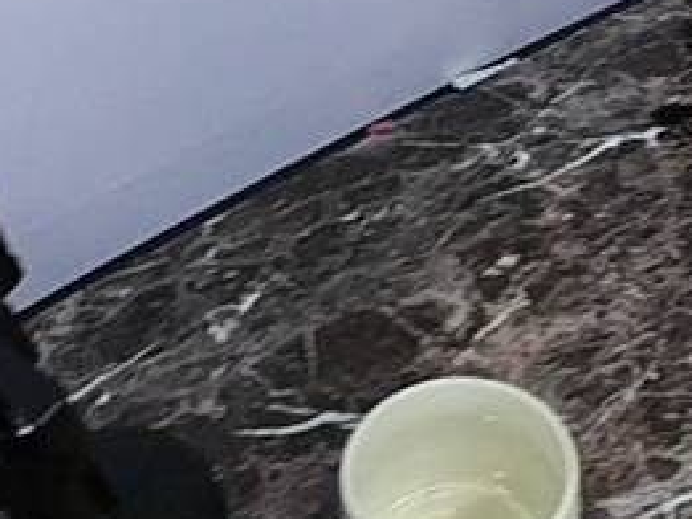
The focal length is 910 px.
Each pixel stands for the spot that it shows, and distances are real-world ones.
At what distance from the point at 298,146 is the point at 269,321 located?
18.8 cm

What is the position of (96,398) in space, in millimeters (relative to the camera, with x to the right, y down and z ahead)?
(-141, 78, 497)

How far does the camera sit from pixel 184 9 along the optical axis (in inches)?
22.02

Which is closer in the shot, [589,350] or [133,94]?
[589,350]

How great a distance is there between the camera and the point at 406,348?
1.639 feet

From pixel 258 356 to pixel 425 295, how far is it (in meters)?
0.103

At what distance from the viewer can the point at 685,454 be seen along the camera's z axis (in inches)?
16.52

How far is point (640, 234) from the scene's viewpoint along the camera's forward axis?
54.9cm

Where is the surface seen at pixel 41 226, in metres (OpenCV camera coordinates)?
(-0.197, -0.021, 0.568)

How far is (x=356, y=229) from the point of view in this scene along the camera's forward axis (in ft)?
1.916

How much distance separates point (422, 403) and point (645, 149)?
335 millimetres

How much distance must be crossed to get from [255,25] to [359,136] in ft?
0.442

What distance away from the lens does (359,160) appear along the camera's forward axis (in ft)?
2.110

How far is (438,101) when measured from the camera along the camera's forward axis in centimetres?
68.8

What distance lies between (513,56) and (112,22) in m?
0.371

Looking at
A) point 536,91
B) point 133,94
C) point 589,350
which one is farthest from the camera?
point 536,91

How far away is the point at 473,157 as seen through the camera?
0.628 m

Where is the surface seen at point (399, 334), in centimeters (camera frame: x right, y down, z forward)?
(3.0, 4.2, 50.7)

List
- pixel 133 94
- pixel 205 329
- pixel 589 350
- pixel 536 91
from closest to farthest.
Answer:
pixel 589 350 < pixel 205 329 < pixel 133 94 < pixel 536 91

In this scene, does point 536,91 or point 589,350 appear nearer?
point 589,350

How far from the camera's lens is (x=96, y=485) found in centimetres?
40.6

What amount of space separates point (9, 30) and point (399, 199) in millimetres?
271

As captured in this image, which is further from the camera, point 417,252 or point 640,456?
point 417,252
